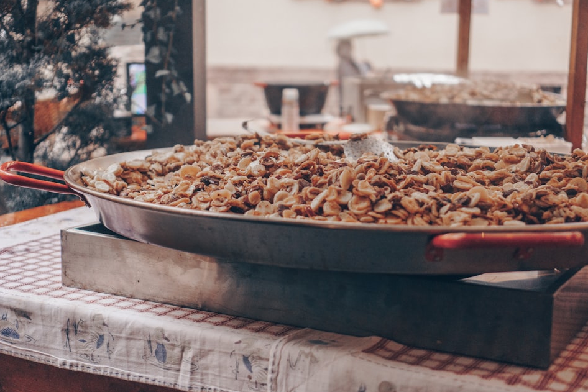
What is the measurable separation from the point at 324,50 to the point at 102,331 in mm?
8382

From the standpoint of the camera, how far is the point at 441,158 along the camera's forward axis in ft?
3.84

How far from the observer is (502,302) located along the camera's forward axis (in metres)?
0.82

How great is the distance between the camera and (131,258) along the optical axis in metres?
1.09

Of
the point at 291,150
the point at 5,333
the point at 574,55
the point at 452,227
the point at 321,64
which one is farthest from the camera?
the point at 321,64

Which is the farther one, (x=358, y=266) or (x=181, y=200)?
(x=181, y=200)

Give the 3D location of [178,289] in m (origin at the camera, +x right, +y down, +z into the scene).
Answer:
(-0.20, 0.16, 1.07)

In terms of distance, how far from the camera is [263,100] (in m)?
9.24

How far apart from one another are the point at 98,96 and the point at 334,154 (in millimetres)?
1169

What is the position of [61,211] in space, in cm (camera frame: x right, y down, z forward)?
(-65, 4, 173)

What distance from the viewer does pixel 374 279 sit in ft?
2.90

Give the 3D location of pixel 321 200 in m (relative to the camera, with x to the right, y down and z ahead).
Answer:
(0.04, 0.01, 0.89)

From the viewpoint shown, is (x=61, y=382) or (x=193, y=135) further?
(x=193, y=135)

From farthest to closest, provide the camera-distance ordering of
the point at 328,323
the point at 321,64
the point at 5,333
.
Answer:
the point at 321,64 → the point at 5,333 → the point at 328,323

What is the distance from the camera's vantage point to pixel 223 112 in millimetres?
9404

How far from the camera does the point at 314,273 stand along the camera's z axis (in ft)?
3.01

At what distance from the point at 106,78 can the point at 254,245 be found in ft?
5.23

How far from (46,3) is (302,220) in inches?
65.9

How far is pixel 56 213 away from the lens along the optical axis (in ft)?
5.60

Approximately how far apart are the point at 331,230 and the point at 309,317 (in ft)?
0.82

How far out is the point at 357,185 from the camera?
0.89m

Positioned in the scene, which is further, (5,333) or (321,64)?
(321,64)

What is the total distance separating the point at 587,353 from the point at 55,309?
2.81 ft
